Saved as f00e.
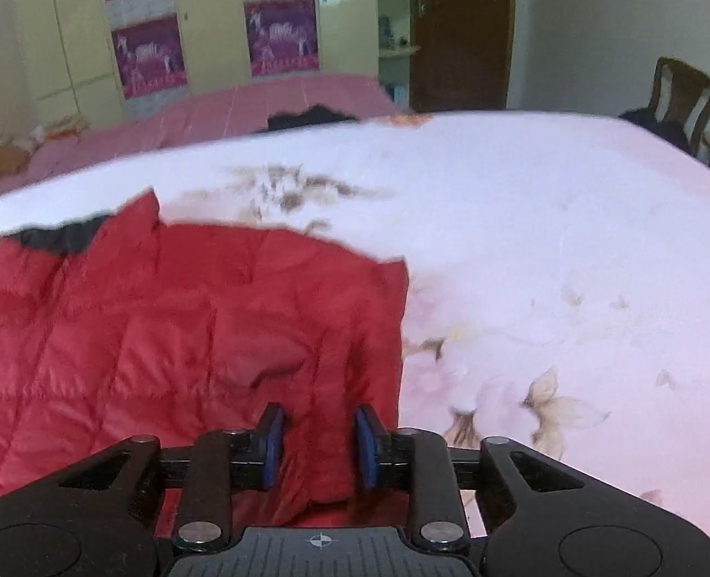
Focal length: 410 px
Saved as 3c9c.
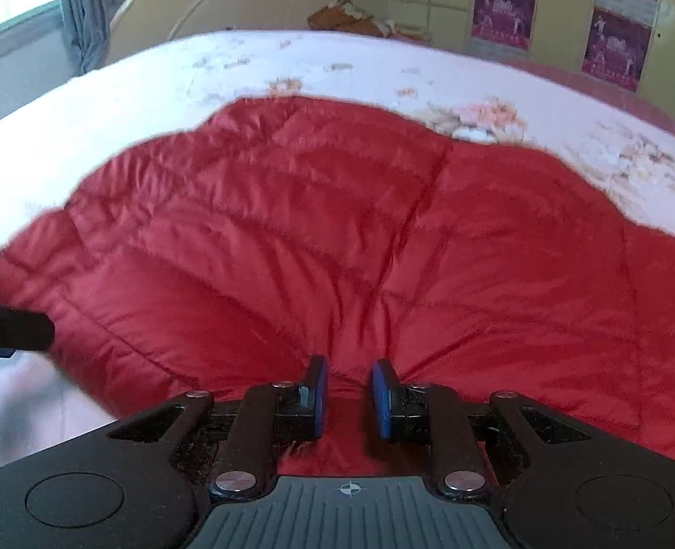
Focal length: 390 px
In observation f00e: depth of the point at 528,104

about 2.74 metres

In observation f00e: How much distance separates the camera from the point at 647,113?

about 1.50 metres

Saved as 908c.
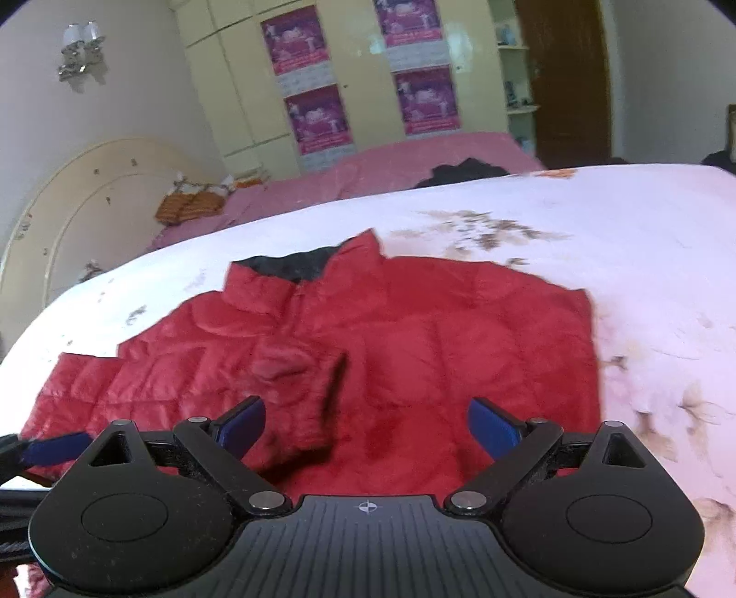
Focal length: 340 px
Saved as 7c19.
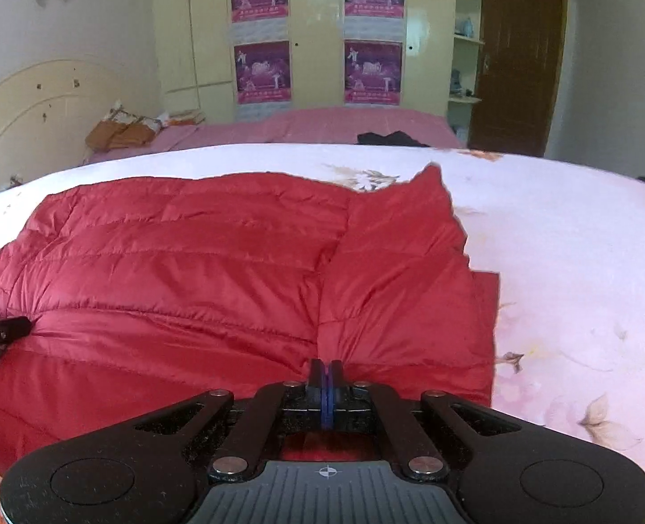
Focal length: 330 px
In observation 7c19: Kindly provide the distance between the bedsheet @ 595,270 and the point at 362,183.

about 0.28 metres

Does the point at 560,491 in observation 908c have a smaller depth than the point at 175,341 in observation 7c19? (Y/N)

Y

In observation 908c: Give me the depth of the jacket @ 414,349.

about 0.27 metres

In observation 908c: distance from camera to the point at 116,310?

about 0.48 metres

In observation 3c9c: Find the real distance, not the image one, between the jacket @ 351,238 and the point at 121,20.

about 1.29 metres

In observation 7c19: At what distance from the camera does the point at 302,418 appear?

about 0.09 metres

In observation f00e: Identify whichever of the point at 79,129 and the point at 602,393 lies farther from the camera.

the point at 79,129

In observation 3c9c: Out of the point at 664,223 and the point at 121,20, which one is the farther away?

the point at 121,20

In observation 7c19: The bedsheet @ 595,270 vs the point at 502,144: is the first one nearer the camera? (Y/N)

Y

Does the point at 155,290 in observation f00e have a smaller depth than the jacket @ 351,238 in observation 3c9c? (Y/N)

N

